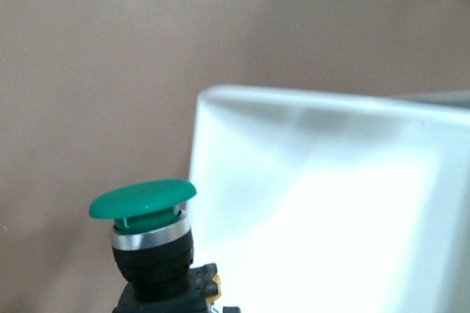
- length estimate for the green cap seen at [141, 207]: 3.7 cm
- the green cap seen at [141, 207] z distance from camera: 13.1 cm
